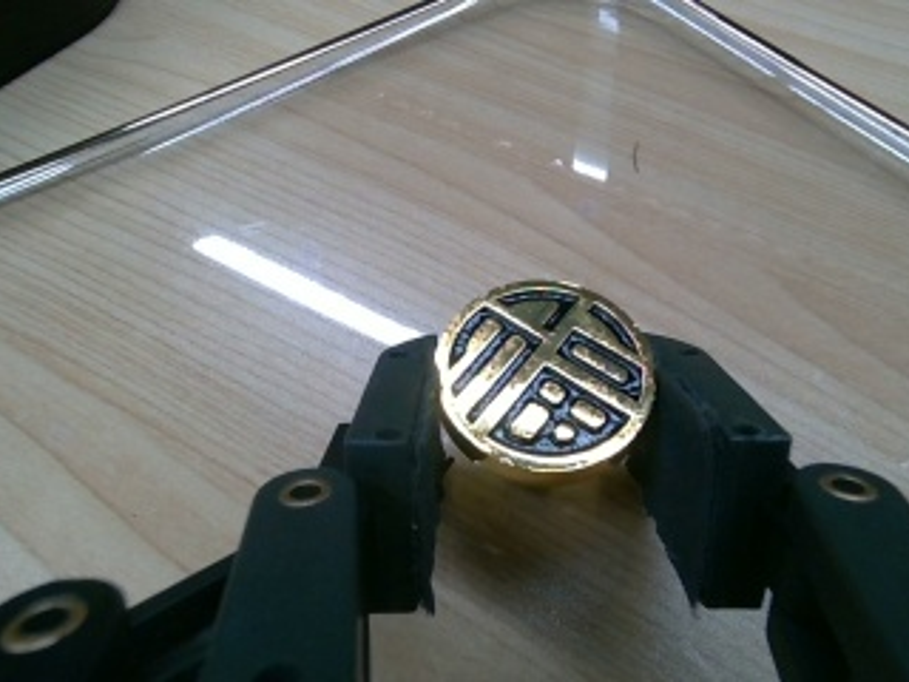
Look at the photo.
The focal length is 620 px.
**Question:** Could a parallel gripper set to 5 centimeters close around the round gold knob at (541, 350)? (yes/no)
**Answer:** yes

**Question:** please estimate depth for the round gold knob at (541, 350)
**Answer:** Looks like 8.8 centimeters.

